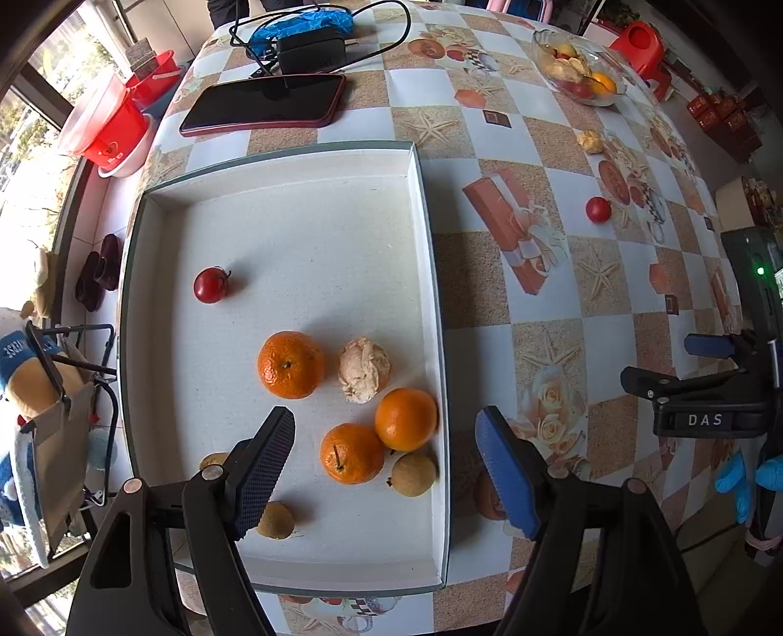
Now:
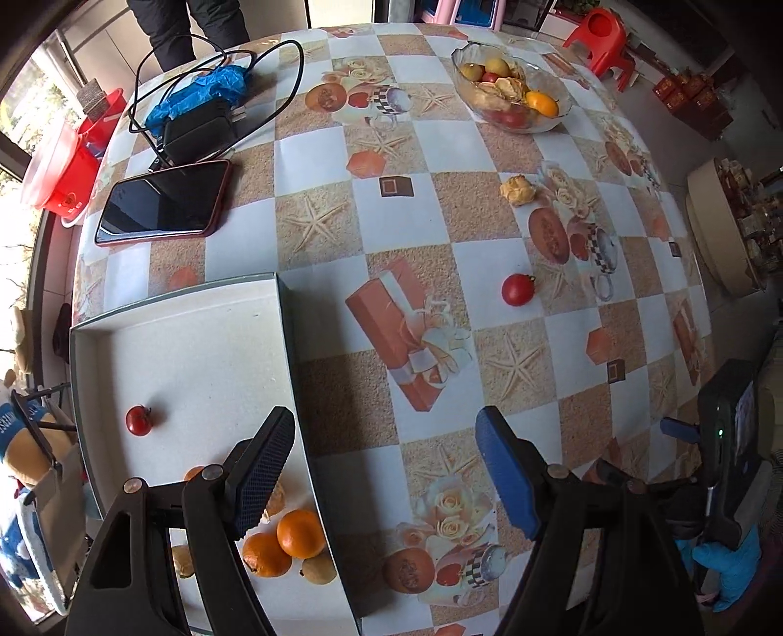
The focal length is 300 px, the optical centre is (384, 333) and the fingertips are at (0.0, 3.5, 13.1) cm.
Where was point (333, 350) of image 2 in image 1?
[450, 228]
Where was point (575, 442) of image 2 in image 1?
[646, 359]
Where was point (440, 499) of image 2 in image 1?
[543, 392]
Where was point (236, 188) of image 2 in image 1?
[349, 97]
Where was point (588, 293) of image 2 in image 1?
[646, 233]
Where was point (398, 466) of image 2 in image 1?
[508, 347]
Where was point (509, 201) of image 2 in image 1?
[583, 148]
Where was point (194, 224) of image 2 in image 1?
[307, 116]
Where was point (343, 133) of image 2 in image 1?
[447, 74]
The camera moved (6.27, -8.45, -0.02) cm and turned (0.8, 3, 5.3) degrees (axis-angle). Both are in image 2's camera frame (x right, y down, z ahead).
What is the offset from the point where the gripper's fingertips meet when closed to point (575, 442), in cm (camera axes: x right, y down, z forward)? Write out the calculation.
In image 1: (646, 359)
Lens distortion: too large to triangulate
Estimated depth ≈ 19.8 cm
Right of the camera ≈ 15.6 cm
Down from the camera ≈ 8.9 cm
Offset = (right, down, depth) - fingertips = (15.6, 8.9, 19.8) - (0.0, 3.5, 13.1) = (15.6, 5.4, 6.7) cm
Between the fingers? no
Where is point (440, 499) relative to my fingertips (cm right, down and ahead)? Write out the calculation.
In image 1: (543, 392)
Lens distortion: too large to triangulate
Estimated depth ≈ 18.7 cm
Right of the camera ≈ 4.0 cm
Down from the camera ≈ 11.8 cm
Offset = (right, down, depth) - fingertips = (4.0, 11.8, 18.7) - (0.0, 3.5, 13.1) = (4.0, 8.3, 5.6) cm
Between the fingers? no
